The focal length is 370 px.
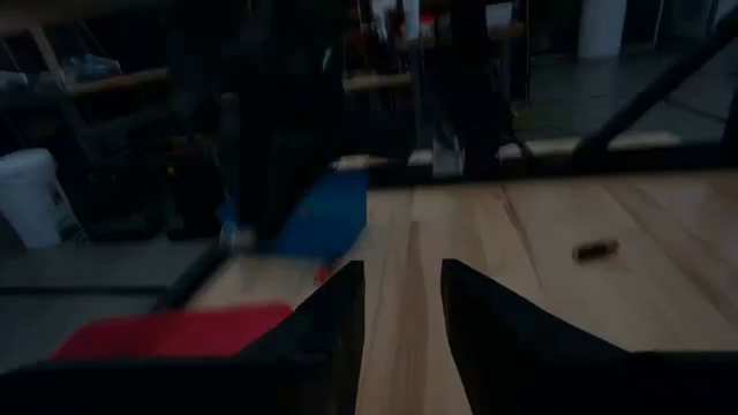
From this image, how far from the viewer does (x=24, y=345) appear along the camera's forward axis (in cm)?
171.6

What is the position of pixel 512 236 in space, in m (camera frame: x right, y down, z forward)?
(0.175, 0.032, 0.464)

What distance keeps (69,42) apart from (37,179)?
5.320 feet

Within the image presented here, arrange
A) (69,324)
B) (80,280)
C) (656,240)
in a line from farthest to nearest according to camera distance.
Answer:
(80,280), (69,324), (656,240)

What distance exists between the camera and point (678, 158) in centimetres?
56.8

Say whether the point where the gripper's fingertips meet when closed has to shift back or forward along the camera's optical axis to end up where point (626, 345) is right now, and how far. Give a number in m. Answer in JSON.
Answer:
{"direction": "forward", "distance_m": 0.189}

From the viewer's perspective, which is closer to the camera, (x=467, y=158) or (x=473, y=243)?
(x=473, y=243)

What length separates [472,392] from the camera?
0.277 feet

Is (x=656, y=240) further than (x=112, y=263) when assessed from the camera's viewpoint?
No

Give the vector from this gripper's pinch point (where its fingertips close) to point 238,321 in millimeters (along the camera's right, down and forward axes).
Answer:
(-119, 71, 195)

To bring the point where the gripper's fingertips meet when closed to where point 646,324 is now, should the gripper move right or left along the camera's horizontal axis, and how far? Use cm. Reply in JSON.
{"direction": "right", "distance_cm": 22.4}

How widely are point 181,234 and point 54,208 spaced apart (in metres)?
1.065

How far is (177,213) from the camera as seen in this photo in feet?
8.065

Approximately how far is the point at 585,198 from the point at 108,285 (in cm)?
242.4

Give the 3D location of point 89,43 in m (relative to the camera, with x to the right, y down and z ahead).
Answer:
(-2.657, -1.581, 3.474)

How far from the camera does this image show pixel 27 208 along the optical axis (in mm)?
2560

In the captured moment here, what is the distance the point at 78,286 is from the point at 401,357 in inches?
98.71

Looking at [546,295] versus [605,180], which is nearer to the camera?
[546,295]

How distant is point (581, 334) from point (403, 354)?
0.279 m

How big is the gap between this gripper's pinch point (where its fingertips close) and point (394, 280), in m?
0.315

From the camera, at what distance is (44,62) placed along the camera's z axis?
324.3cm

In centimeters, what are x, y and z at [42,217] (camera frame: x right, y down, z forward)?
(-234.4, 4.4, 262.4)

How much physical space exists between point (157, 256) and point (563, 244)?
8.053ft

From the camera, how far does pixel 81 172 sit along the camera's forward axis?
2550mm

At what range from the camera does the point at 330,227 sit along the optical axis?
17.98 inches

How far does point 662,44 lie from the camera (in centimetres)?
449.3

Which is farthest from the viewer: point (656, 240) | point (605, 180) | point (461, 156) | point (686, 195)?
point (461, 156)
